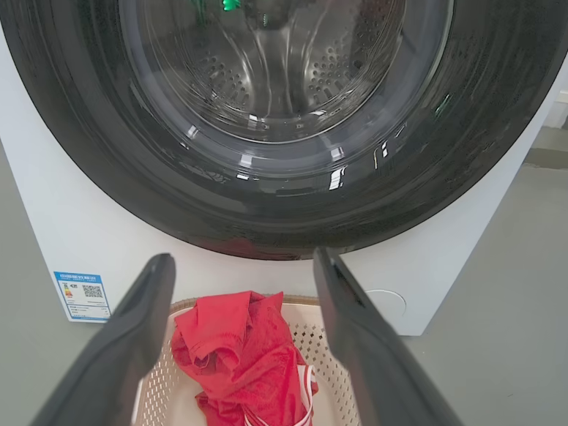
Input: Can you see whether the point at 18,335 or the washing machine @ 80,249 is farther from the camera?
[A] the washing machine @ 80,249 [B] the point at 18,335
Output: [B] the point at 18,335
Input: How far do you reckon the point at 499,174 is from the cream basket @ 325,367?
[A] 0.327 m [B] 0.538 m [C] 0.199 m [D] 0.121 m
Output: [A] 0.327 m
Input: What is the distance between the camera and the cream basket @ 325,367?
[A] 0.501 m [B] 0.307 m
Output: [A] 0.501 m
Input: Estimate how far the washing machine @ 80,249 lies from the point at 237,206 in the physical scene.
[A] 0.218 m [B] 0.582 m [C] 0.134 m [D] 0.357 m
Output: [A] 0.218 m
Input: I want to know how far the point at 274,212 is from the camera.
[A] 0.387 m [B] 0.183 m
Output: [A] 0.387 m
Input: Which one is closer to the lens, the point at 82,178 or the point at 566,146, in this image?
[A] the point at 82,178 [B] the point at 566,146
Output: [A] the point at 82,178
